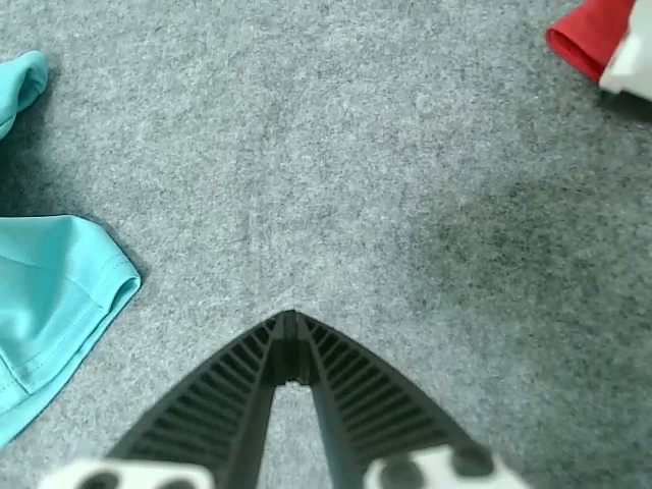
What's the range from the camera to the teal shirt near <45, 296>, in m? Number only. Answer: 0.254
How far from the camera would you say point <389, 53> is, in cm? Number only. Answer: 24.2
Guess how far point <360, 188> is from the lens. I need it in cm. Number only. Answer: 23.5
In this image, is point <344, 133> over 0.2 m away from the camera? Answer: Yes.
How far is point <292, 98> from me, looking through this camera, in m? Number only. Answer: 0.251
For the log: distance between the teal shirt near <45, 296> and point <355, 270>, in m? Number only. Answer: 0.171
